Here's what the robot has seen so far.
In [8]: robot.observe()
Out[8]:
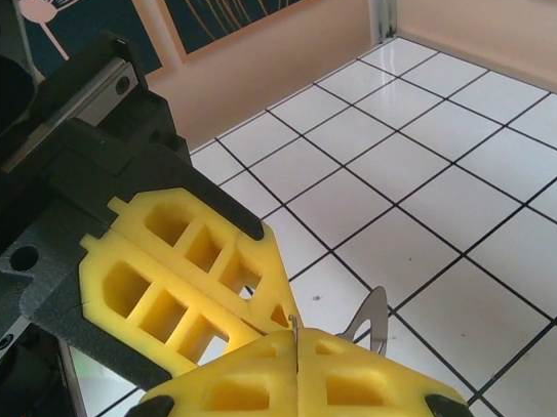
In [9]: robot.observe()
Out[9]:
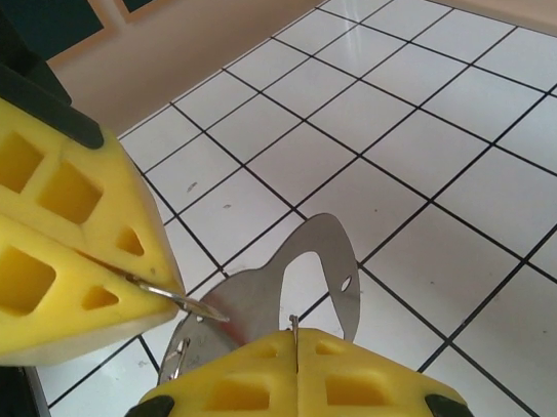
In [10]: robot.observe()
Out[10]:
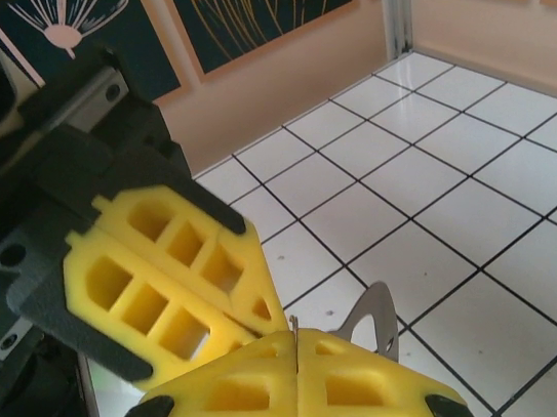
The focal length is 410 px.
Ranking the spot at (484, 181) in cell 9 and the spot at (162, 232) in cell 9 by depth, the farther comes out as the spot at (484, 181) in cell 9.
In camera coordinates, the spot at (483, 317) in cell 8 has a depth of 14.7 inches.
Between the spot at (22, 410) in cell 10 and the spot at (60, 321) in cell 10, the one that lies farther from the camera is the spot at (22, 410) in cell 10.
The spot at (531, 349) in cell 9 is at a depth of 11.9 inches.
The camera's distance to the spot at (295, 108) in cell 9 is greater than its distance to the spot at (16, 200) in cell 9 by 18.2 inches.
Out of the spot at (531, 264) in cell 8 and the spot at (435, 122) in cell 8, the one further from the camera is the spot at (435, 122) in cell 8.
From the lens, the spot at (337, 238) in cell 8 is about 18.7 inches away.
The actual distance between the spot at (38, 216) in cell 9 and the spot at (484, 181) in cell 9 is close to 16.1 inches.
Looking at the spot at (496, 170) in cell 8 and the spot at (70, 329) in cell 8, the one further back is the spot at (496, 170) in cell 8.
